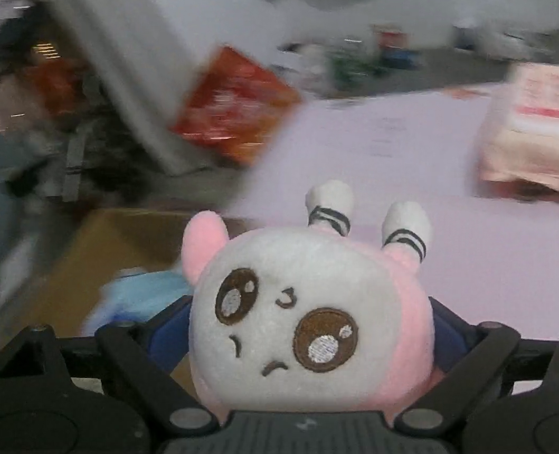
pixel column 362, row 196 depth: 0.468 meters
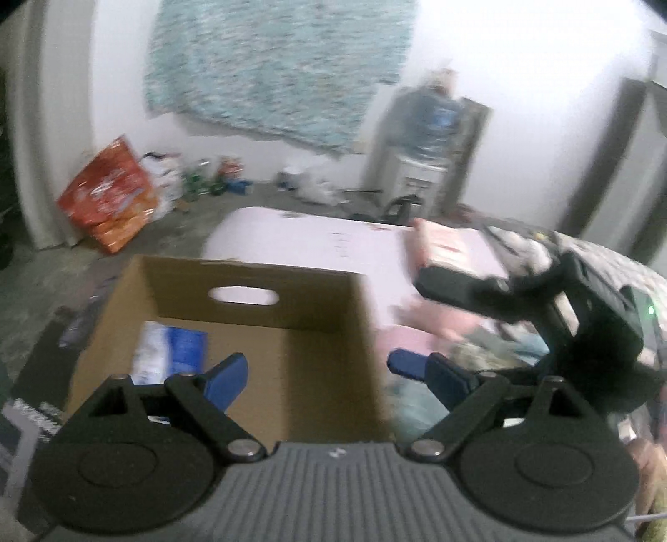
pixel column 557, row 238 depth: 0.727 meters
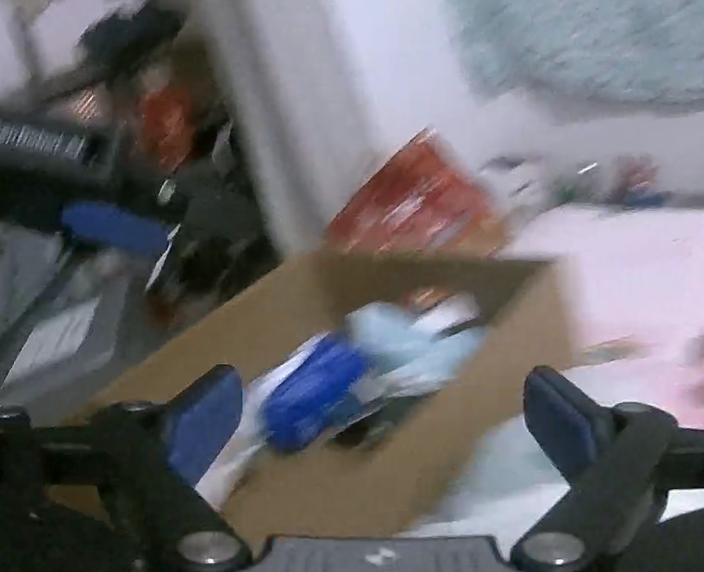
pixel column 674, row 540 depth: 0.055 meters
